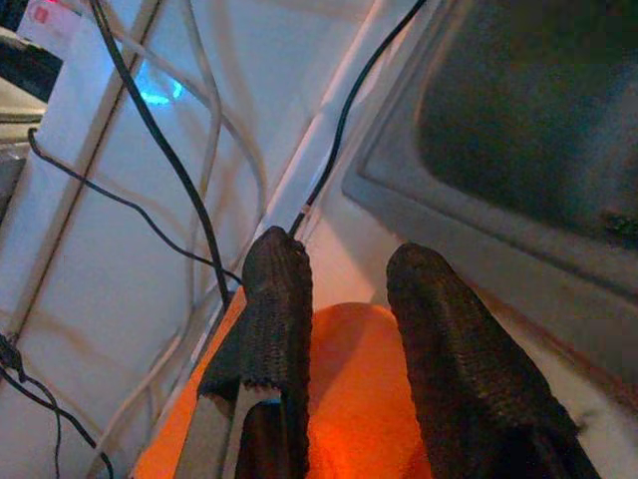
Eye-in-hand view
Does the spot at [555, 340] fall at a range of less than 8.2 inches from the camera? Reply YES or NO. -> YES.
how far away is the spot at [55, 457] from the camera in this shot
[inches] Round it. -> Around 17 inches.
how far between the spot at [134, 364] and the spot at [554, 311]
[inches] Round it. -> Around 16 inches.
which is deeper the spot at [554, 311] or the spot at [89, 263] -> The spot at [89, 263].
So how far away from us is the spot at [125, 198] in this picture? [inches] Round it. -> Around 14 inches.
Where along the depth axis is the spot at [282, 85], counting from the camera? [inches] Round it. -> Around 14 inches.
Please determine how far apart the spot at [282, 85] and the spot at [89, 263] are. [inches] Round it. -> Around 9 inches.
